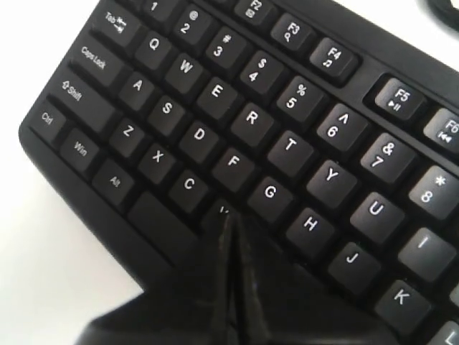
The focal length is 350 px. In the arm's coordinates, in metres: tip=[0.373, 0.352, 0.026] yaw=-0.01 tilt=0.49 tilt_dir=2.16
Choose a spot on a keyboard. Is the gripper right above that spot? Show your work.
Keyboard: at (185, 113)
Spot straight below the gripper: (246, 246)
Gap right in the picture ≈ -0.028 m
Gap up in the picture ≈ 0.054 m
Picture right, in the arm's axes = (cos(yaw), sin(yaw)) = (cos(-0.01), sin(-0.01)) = (1.000, -0.010)
Picture up, in the arm's axes = (-sin(yaw), cos(yaw)) = (0.010, 1.000)
Move = gap right × picture right + gap up × picture up = -0.028 × (1.000, -0.010) + 0.054 × (0.010, 1.000) = (-0.027, 0.054) m
New position = tip + move = (0.373, 0.352) + (-0.027, 0.054) = (0.346, 0.406) m
Distance to move = √((-0.027)² + 0.054²) = 0.060 m
Lined up (within 0.02 m)? 0.060 ≥ 0.02, so no
